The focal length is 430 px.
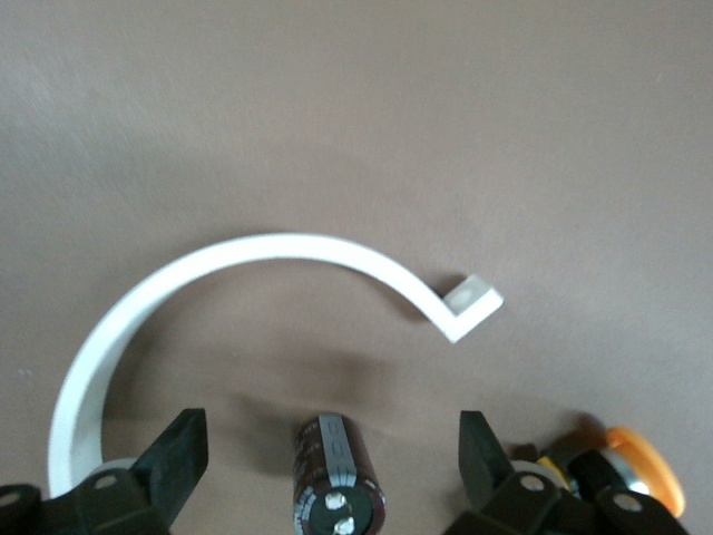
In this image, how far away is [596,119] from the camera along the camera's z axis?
0.608 feet

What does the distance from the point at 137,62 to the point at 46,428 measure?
0.458 ft

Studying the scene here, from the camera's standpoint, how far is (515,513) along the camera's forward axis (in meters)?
0.092

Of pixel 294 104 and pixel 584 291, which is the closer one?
pixel 294 104

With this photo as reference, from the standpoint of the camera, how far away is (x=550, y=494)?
10.1 centimetres

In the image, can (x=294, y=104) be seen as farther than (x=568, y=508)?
Yes

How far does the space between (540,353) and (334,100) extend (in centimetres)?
13.9

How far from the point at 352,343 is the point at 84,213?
112mm

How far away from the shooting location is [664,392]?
20.4 centimetres

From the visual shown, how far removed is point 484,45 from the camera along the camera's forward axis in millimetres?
175

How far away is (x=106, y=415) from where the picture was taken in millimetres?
163

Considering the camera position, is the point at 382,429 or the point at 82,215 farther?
the point at 382,429

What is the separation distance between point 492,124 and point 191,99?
0.391 ft

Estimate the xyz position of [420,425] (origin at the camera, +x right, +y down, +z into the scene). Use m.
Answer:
(0.026, 0.066, 0.185)

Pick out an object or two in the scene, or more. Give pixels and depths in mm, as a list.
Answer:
- clip (213, 260): 141 mm
- capacitor (338, 480): 130 mm
- orange-capped button (637, 474): 175 mm

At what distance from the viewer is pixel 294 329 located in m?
0.172

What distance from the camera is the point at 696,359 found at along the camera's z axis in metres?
0.205

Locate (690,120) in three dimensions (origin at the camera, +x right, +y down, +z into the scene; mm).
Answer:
(149, -68, 193)
